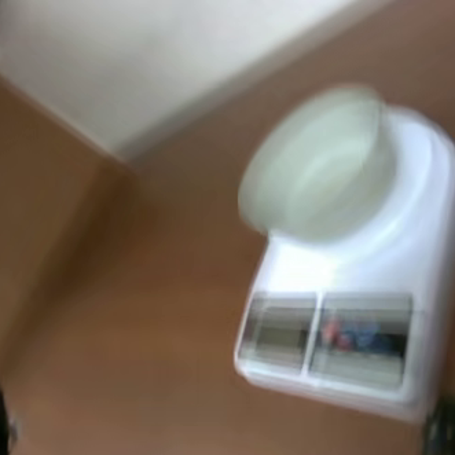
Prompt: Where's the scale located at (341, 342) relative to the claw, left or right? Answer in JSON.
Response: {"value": "right"}

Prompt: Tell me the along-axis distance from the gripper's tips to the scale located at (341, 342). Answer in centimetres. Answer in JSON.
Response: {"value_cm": 16.8}

